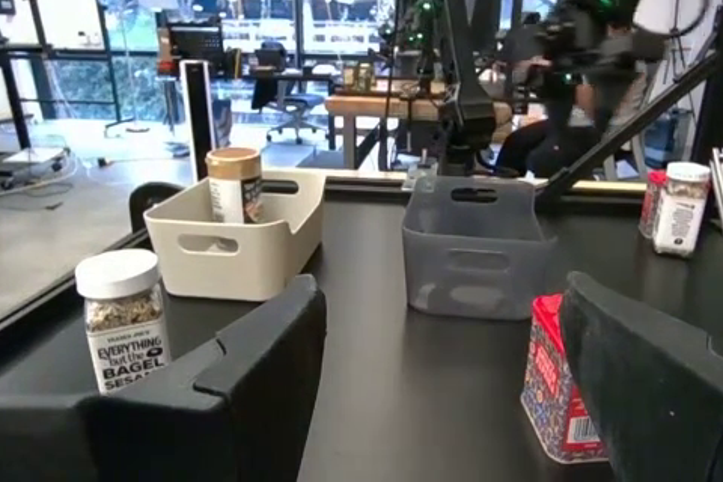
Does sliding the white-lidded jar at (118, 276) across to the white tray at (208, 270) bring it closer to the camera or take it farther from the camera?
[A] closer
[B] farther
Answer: B
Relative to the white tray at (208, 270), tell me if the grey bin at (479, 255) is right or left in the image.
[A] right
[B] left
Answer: A
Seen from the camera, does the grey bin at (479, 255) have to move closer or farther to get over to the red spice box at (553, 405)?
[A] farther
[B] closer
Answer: B
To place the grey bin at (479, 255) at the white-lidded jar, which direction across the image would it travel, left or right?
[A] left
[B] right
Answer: A
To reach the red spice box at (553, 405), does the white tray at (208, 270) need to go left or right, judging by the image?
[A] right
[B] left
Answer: A
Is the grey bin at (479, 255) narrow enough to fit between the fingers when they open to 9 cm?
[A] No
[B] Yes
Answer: A
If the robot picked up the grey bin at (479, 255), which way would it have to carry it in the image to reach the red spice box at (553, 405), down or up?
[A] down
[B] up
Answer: A
